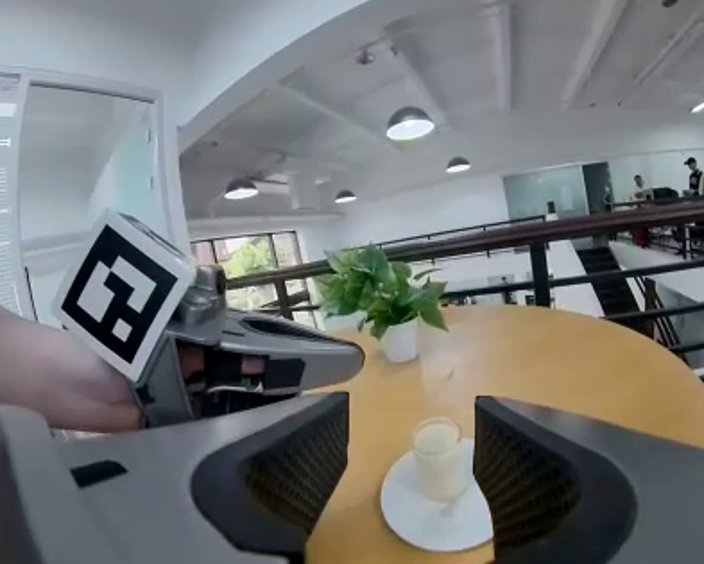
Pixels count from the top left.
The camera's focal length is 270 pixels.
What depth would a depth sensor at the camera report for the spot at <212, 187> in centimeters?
Close to 480 centimetres.
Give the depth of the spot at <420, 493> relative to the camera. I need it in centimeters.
I'd say 26 centimetres.
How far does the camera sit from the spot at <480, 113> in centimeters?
Roughly 463 centimetres from the viewpoint.
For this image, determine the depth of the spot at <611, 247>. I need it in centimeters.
About 388 centimetres from the camera.
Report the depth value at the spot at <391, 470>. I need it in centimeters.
Its depth is about 31 centimetres.
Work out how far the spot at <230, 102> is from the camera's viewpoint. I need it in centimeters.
Looks like 162 centimetres.
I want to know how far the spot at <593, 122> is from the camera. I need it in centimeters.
Depth: 377 centimetres.
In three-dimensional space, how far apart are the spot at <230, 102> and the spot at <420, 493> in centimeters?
The distance is about 217 centimetres.
